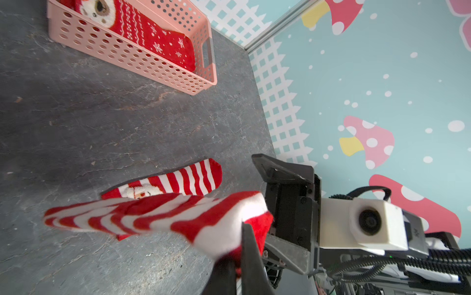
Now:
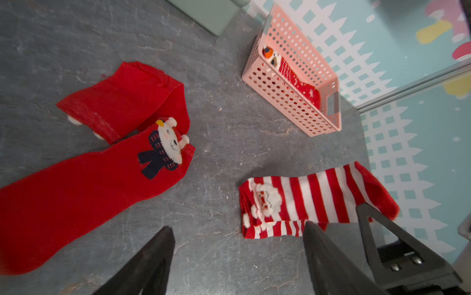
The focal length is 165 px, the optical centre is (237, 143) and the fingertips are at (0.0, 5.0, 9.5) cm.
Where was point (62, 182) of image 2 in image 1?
out of view
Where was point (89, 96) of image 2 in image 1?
out of view
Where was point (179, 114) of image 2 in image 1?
out of view
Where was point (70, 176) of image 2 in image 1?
out of view
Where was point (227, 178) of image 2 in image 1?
[72, 191]
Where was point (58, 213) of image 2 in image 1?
out of view
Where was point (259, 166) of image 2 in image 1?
[126, 153]
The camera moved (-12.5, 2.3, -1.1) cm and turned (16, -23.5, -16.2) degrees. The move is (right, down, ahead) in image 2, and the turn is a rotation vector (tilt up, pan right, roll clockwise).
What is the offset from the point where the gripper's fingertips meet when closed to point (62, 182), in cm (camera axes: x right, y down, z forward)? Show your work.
Match in image 1: out of view, so can't triangulate
Estimated depth ~ 18.1 cm
Right of the camera ~ -19.3 cm
Down from the camera ~ 4.0 cm
From the fingertips = (right, down, depth) - fingertips = (-19.3, 4.0, 18.1) - (0.0, 5.0, 9.5) = (-19.3, -1.0, 8.6) cm
Would closing now pinch that exact spot? no
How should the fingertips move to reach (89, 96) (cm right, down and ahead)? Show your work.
Match in image 1: out of view, so can't triangulate
Estimated depth ~ 20.9 cm
Right of the camera ~ -18.8 cm
Down from the camera ~ -5.6 cm
From the fingertips = (right, down, depth) - fingertips = (-18.8, -5.6, 20.9) - (0.0, 5.0, 9.5) = (-18.8, -10.6, 11.4) cm
Would closing now pinch that exact spot? no
